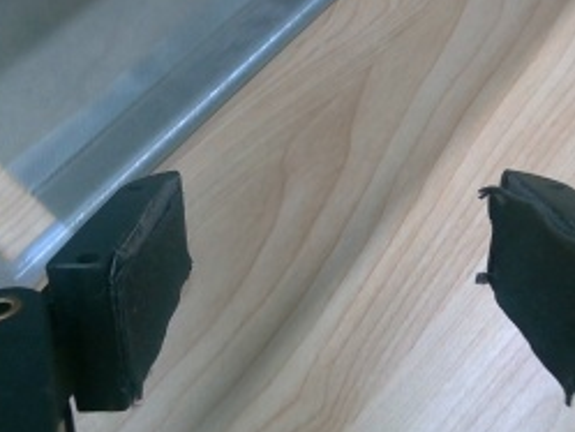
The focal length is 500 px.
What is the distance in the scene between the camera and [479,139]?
0.203 meters

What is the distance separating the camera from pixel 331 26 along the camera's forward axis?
0.225m

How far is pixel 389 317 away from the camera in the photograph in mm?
178

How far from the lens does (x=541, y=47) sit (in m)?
0.220

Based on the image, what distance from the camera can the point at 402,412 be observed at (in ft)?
0.547

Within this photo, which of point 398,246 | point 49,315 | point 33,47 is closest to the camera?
point 49,315

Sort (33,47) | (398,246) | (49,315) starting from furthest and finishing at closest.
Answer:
1. (33,47)
2. (398,246)
3. (49,315)

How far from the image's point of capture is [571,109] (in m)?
0.208

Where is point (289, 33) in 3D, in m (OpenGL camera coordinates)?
(0.001, 0.080, -0.220)

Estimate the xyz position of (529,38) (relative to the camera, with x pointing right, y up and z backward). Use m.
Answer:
(0.110, 0.080, -0.222)

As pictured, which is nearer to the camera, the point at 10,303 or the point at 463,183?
the point at 10,303

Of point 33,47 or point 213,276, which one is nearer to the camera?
point 213,276

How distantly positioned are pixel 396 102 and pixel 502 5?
76 mm

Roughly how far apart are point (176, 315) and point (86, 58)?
11.9 cm

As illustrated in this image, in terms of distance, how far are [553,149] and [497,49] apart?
5.2 cm

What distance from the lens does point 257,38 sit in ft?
0.723

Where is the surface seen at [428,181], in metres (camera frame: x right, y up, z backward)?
(0.056, 0.014, -0.197)

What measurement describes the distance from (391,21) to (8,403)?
0.216 metres

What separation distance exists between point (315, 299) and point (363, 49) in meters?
0.113

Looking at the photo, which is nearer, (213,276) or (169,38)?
(213,276)

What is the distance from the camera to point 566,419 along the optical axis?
0.541ft

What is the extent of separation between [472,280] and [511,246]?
9.0cm

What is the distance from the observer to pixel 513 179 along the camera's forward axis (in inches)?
4.05
